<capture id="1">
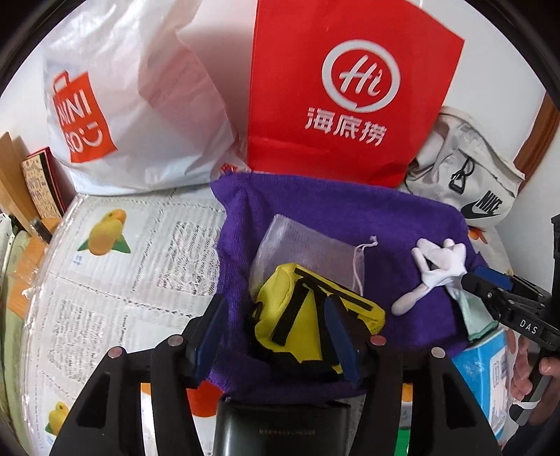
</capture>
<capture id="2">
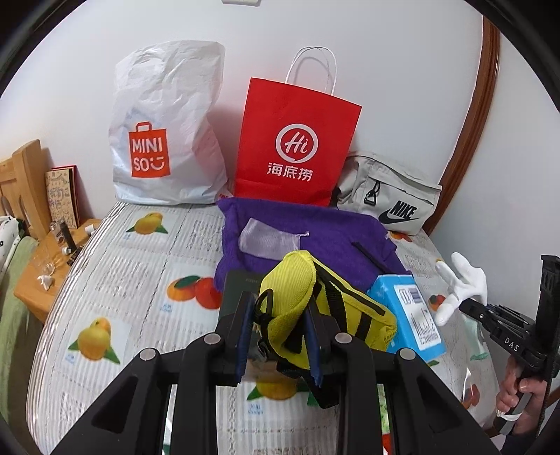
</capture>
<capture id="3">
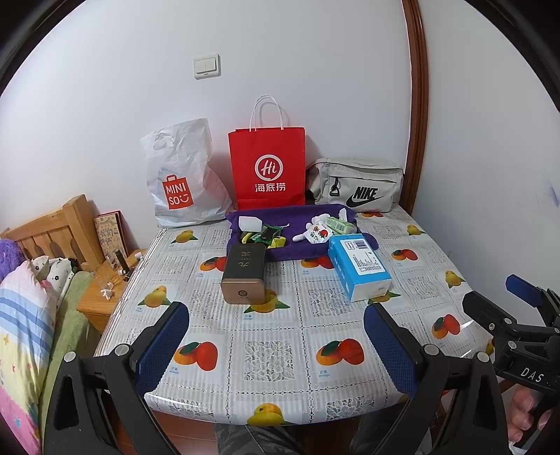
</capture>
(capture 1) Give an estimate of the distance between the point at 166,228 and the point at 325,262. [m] The distance is about 0.169 m.
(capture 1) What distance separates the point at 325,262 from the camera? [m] Maybe 0.202 m.
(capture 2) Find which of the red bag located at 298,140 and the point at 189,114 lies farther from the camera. the red bag located at 298,140
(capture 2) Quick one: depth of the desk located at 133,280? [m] Approximately 0.267 m.
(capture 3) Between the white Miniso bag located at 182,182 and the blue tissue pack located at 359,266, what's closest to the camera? The blue tissue pack is closest.
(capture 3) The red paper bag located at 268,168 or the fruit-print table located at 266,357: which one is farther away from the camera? The red paper bag is deeper.
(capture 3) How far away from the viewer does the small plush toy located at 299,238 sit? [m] The depth is 0.566 m.
